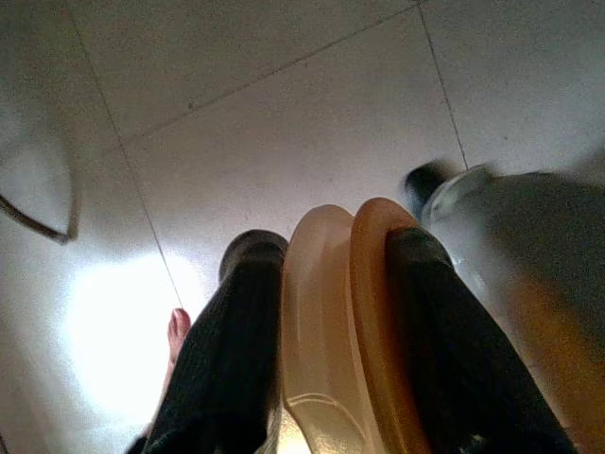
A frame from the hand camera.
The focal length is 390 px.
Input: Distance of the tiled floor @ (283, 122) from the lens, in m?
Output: Roughly 0.644 meters.
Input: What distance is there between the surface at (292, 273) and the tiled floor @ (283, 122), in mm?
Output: Best guess: 594 millimeters.
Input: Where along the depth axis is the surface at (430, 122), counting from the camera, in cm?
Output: The depth is 57.8 centimeters.
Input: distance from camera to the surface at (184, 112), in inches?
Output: Maybe 27.5 inches.
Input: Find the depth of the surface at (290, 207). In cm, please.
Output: It's about 66.7 centimeters away.
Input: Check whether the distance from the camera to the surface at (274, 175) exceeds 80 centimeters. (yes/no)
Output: No.
